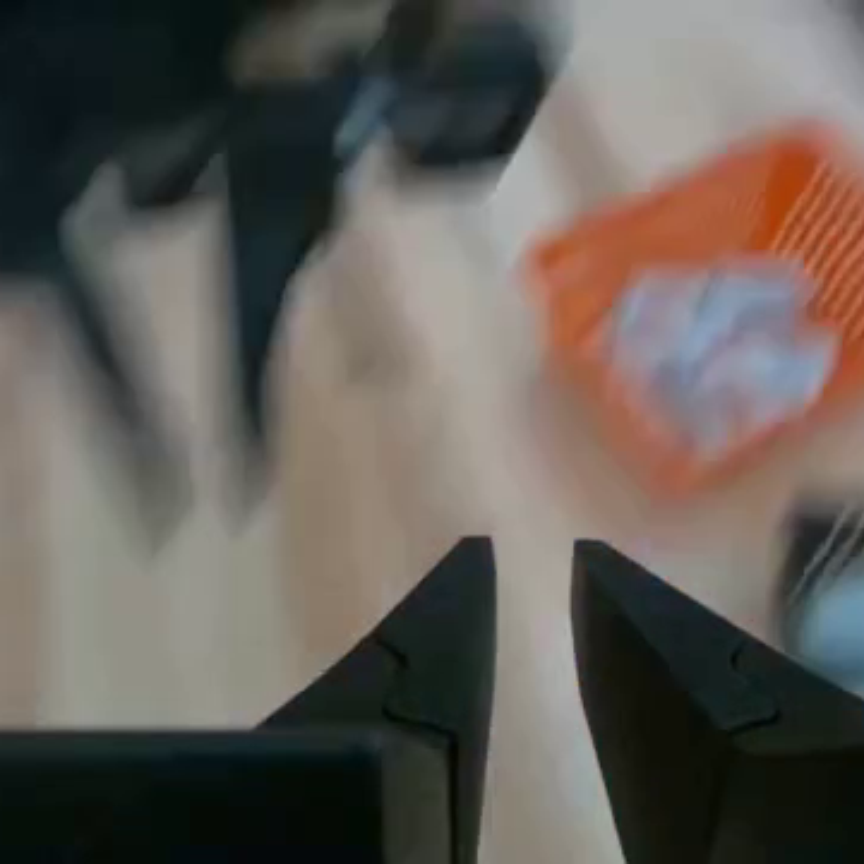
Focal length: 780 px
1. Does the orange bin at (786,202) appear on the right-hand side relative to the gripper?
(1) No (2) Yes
(2) Yes
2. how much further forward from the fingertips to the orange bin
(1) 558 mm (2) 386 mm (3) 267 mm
(3) 267 mm
